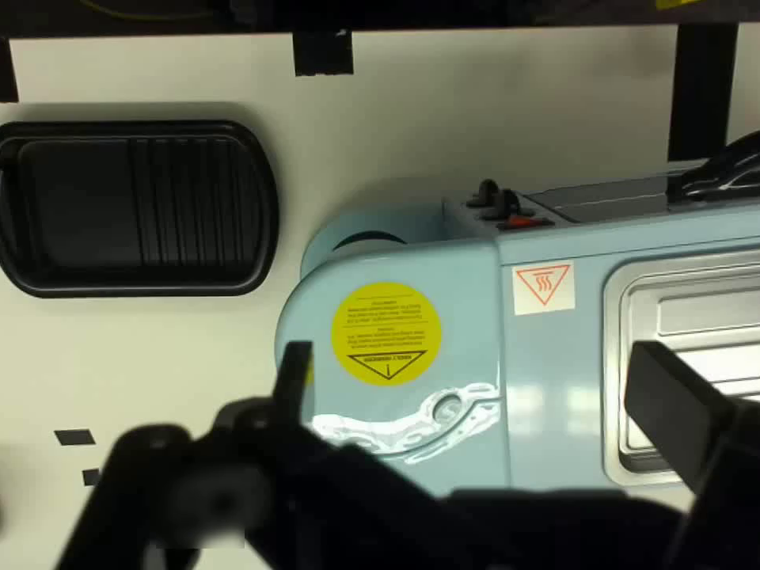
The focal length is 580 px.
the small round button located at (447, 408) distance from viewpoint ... 35.5 centimeters.
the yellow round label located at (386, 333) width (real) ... 6.5 centimeters.
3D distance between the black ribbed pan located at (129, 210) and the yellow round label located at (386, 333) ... 31.8 centimeters.
